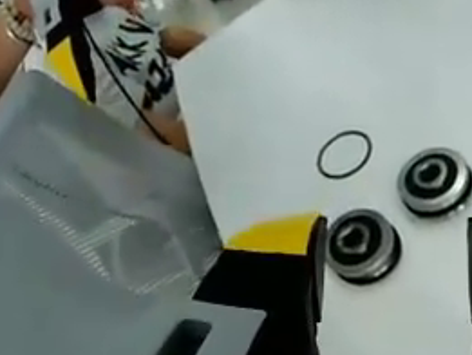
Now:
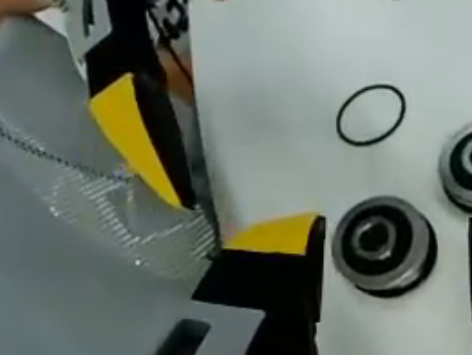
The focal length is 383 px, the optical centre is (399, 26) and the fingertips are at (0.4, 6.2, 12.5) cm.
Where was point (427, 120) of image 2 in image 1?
[388, 155]
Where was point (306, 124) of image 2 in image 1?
[292, 162]
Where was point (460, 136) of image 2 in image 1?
[412, 162]
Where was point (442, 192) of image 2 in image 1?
[402, 205]
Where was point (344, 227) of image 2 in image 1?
[333, 230]
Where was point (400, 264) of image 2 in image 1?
[371, 256]
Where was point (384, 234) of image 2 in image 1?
[360, 236]
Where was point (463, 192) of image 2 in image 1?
[416, 201]
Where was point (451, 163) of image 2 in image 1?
[406, 182]
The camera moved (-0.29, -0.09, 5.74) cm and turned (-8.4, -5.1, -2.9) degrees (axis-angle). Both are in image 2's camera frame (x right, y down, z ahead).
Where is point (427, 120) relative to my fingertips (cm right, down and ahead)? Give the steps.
In image 1: (388, 155)
Lens distortion: too large to triangulate
Depth by eye ≈ 19.1 cm
Right of the camera ≈ 1.5 cm
Down from the camera ≈ 4.8 cm
From the fingertips = (right, down, depth) - fingertips = (1.5, 4.8, 19.1) - (0.4, 6.2, 12.5) = (1.1, -1.4, 6.6) cm
Between the fingers? no
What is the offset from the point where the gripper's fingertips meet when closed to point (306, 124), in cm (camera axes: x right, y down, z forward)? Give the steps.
In image 1: (292, 162)
Lens distortion: too large to triangulate
Depth by eye ≈ 22.2 cm
Right of the camera ≈ -5.6 cm
Down from the camera ≈ 5.9 cm
From the fingertips = (right, down, depth) - fingertips = (-5.6, 5.9, 22.2) - (0.4, 6.2, 12.5) = (-6.0, -0.3, 9.7) cm
Between the fingers? no
